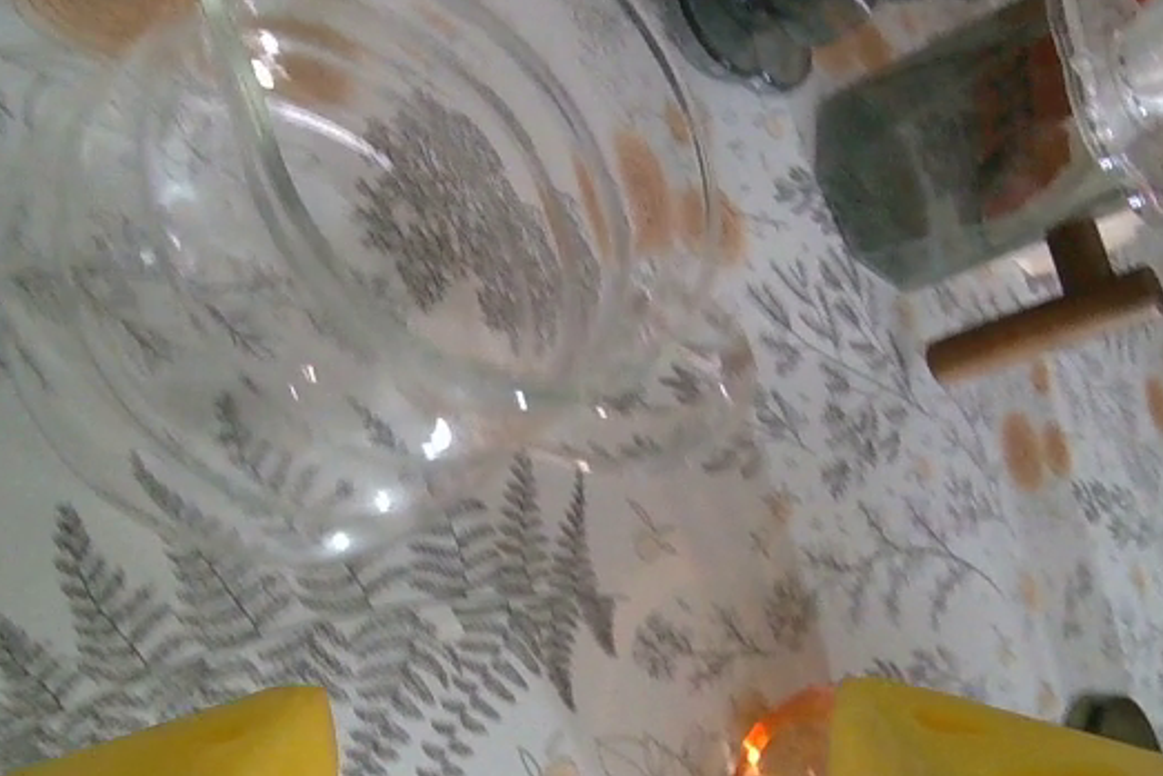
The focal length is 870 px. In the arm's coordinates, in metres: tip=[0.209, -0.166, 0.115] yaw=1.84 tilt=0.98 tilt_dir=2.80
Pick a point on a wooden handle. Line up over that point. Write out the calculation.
Wooden handle: at (1046, 325)
Where the gripper would land: (241, 699)
Gap right in the image ≈ 0.254 m
Gap up in the image ≈ 0.120 m
Image right, in the arm's axes = (cos(yaw), sin(yaw)) = (cos(1.84), sin(1.84)) = (-0.266, 0.964)
Image up, in the arm's axes = (-sin(yaw), cos(yaw)) = (-0.964, -0.266)
Move = gap right × image right + gap up × image up = 0.254 × (-0.266, 0.964) + 0.120 × (-0.964, -0.266) = (-0.183, 0.213) m
Target = tip + move = (0.209, -0.166) + (-0.183, 0.213) = (0.026, 0.047) m
Length of the move = √((-0.183)² + 0.213²) = 0.281 m
Already lined up (within 0.02 m)? 0.281 ≥ 0.02, so no
